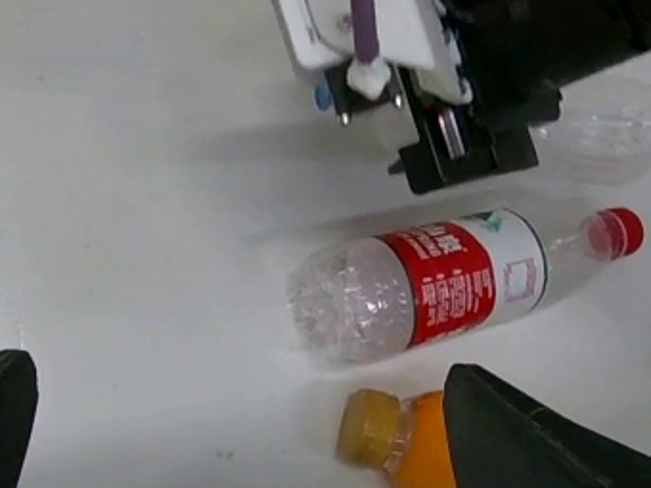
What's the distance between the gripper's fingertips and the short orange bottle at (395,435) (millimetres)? 245 millimetres
